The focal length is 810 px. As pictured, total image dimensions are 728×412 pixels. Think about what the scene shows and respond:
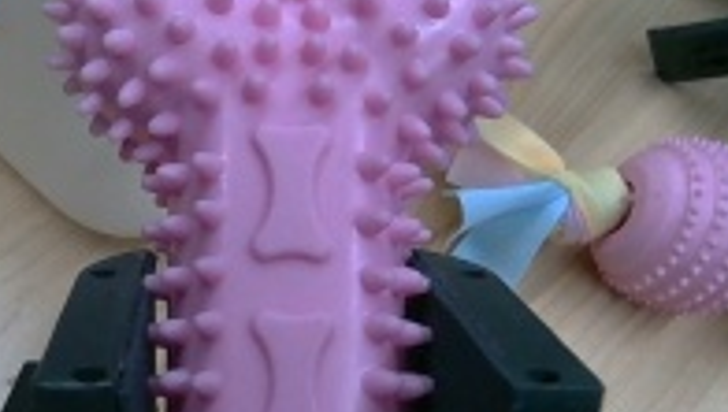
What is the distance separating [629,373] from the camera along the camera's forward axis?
0.292 m

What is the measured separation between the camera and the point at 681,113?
14.50 inches

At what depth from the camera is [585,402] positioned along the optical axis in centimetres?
7.4

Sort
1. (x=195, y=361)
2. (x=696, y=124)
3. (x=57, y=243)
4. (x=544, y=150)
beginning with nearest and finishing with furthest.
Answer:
1. (x=195, y=361)
2. (x=57, y=243)
3. (x=544, y=150)
4. (x=696, y=124)

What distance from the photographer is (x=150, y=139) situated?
82 millimetres

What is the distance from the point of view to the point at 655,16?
0.399 metres

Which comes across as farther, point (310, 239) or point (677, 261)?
point (677, 261)

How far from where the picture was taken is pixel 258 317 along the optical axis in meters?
0.073

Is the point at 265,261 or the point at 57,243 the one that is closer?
the point at 265,261

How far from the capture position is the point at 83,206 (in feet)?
0.799

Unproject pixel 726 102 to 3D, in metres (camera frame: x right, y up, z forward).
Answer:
(0.148, 0.042, 0.378)

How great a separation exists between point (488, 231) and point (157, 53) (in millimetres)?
216

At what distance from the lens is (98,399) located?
0.067m

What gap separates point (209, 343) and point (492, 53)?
4.1 centimetres

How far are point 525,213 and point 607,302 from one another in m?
0.052

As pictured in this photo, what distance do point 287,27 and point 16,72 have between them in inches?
5.96

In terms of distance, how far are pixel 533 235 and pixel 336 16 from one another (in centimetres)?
20.9

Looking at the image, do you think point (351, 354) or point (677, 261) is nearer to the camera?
point (351, 354)

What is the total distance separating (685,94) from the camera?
0.375 m

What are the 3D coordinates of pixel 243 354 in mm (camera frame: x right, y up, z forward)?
(-11, -14, 72)

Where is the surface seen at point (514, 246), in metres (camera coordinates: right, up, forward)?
(0.048, -0.014, 0.283)

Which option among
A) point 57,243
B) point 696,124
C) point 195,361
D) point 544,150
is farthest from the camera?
point 696,124
